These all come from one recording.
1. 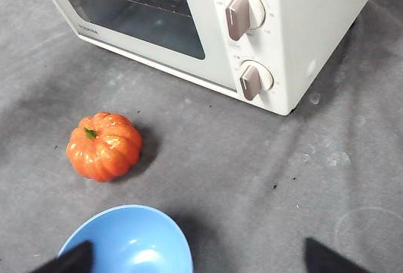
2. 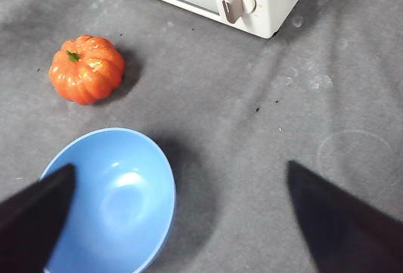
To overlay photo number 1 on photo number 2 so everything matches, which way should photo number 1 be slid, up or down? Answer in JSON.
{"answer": "up"}

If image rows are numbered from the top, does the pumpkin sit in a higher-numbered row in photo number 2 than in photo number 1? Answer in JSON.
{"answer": "no"}

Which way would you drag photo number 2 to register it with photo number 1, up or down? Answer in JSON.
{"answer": "down"}

